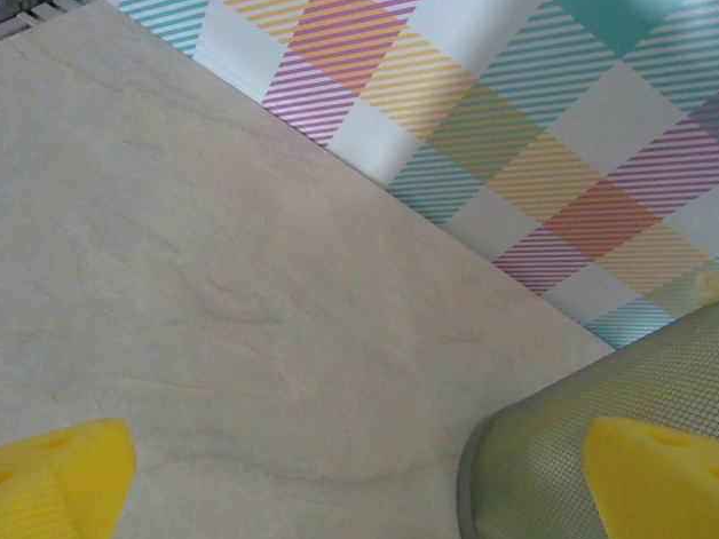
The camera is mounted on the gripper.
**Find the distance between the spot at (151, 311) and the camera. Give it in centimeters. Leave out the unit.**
32.7

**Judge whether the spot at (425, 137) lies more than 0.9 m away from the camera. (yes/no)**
no

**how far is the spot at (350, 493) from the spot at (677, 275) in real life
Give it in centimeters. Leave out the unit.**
47.4

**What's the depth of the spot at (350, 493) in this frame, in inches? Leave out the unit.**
13.1

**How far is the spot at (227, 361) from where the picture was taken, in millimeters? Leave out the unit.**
338

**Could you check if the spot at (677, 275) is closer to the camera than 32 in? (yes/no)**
yes

